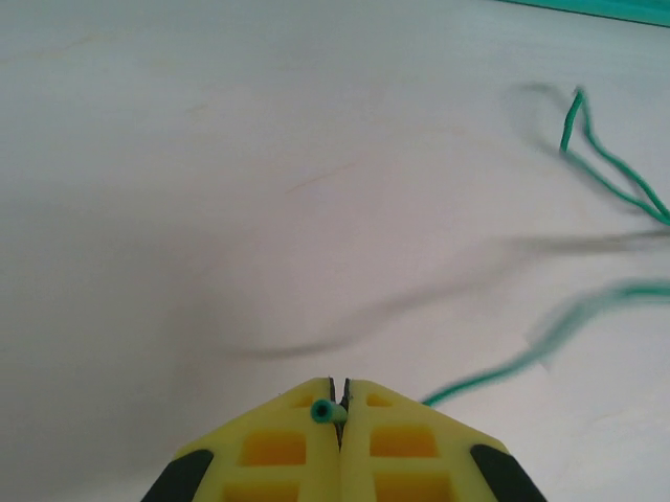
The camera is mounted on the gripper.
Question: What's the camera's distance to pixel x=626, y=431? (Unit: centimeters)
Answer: Close to 17.5 cm.

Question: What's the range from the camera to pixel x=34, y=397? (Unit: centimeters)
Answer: It's 11.9 cm away.

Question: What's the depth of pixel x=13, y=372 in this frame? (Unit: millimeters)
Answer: It's about 119 mm away.

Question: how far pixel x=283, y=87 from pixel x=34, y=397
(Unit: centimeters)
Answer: Looks like 13.2 cm.

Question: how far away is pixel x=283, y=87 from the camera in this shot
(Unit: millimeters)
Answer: 158 mm, roughly.

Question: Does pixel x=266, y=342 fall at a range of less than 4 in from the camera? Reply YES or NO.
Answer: NO

